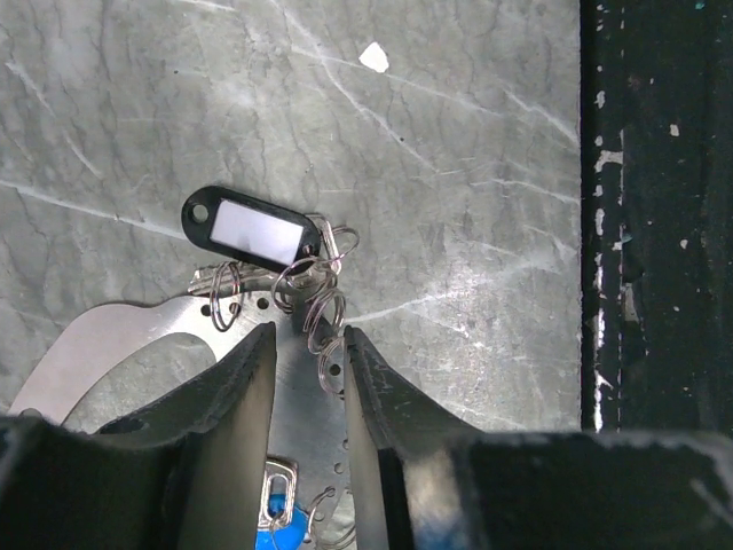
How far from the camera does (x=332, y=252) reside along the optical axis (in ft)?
0.573

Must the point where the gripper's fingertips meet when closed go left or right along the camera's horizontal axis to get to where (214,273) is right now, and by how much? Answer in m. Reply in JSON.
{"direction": "left", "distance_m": 0.036}

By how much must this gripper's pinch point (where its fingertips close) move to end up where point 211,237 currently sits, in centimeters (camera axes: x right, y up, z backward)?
(-3.6, 3.1, -1.8)

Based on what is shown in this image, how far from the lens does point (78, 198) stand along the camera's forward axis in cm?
16.1

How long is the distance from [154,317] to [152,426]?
10.4 cm

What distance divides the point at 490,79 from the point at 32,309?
17.9 centimetres

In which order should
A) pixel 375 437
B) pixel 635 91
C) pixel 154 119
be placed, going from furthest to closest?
pixel 635 91, pixel 154 119, pixel 375 437

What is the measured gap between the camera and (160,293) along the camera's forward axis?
16.9 cm

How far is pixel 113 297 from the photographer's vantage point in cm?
16.6

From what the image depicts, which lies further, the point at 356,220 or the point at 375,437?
the point at 356,220

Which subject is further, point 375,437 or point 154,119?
point 154,119

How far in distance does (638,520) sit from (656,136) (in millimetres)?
188

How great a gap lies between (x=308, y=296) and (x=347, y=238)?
24mm

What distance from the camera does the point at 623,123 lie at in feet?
0.600

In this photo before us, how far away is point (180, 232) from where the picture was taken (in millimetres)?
167

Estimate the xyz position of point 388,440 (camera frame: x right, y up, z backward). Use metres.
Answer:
(0.003, -0.023, -0.069)

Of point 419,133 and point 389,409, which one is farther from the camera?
point 419,133

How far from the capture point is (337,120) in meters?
0.170

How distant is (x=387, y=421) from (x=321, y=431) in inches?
4.32

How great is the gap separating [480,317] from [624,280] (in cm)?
5.6

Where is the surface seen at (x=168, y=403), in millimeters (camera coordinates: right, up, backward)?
(-35, -23, -85)

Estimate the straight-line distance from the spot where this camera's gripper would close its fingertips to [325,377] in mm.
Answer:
36

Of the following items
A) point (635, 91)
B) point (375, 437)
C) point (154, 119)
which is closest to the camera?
point (375, 437)

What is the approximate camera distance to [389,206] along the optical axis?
0.176 meters

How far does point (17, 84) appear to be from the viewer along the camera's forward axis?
0.507 ft

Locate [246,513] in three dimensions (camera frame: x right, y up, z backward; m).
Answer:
(-0.025, -0.049, -0.099)

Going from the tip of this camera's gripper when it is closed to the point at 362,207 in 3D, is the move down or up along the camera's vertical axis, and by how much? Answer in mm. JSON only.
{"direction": "up", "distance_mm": 42}
